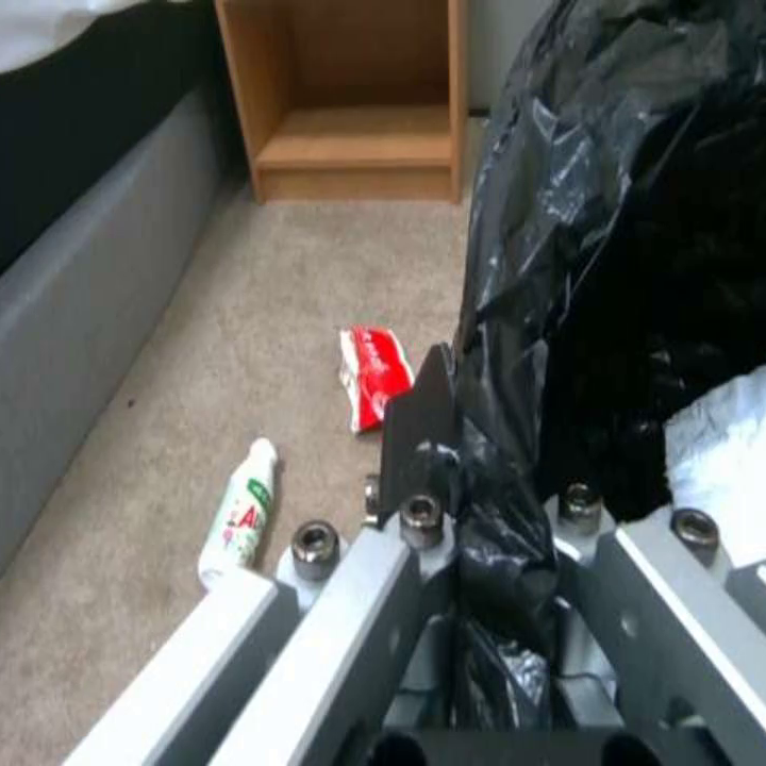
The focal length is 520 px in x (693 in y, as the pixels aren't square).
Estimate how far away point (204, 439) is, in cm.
64.4
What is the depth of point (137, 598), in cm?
51.9
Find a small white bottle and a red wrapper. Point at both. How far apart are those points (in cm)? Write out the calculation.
Small white bottle: pixel (239, 516), depth ≈ 51.0 cm
Red wrapper: pixel (372, 372), depth ≈ 63.1 cm
Gap in the image plane ≈ 16.7 cm
Depth gap = 63.1 - 51.0 = 12.1 cm
Distance = √(gap in the image plane² + depth gap²) = √(16.7² + 12.1²) = 20.6 cm
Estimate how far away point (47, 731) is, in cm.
44.8
